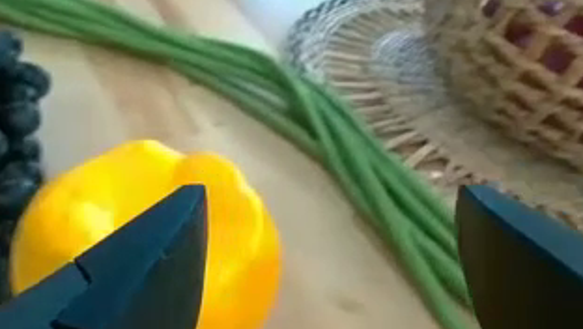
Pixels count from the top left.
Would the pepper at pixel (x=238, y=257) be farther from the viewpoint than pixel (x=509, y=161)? Nope.
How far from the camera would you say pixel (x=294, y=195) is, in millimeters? 322 millimeters.
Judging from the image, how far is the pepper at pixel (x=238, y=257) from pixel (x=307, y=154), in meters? 0.178 meters.
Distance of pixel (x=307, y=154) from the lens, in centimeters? 35.2 centimeters.
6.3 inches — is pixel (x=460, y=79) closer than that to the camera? Nope.
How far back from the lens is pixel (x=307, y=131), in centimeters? 35.9 centimeters.
